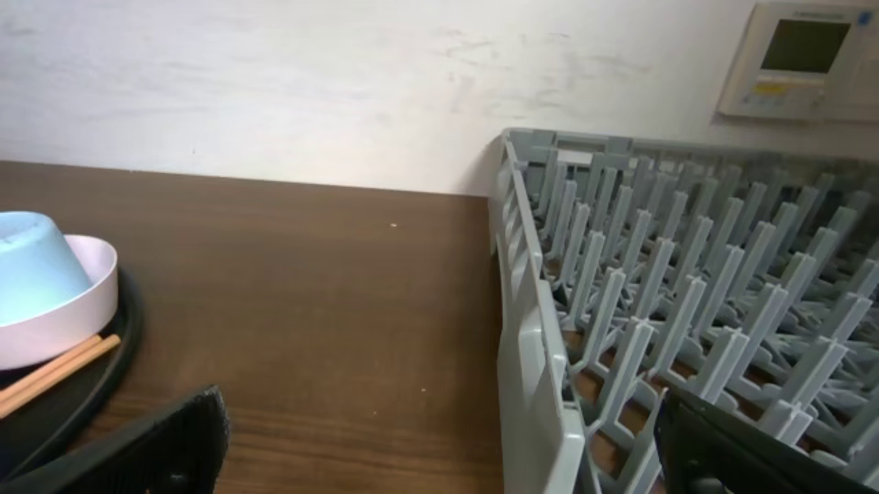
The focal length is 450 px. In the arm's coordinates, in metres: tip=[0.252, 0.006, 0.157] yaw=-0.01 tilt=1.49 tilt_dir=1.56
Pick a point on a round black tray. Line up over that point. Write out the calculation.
Round black tray: pixel (44, 426)
Spot straight below the gripper: below the image
Error right in the image ~ -0.232 m
Error up in the image ~ 0.115 m
Image right, in the arm's axes = (cos(yaw), sin(yaw)) = (cos(-0.01), sin(-0.01)) = (1.000, -0.010)
Image up, in the arm's axes = (-sin(yaw), cos(yaw)) = (0.010, 1.000)
Move = error right * image right + error up * image up = -0.232 * (1.000, -0.010) + 0.115 * (0.010, 1.000) = (-0.231, 0.117) m
New position = tip + move = (0.252, 0.006) + (-0.231, 0.117) = (0.021, 0.123) m
Length of the move = sqrt((-0.231)**2 + 0.117**2) = 0.259 m
Lined up before moving (within 0.02 m)? 0.259 >= 0.02, so no
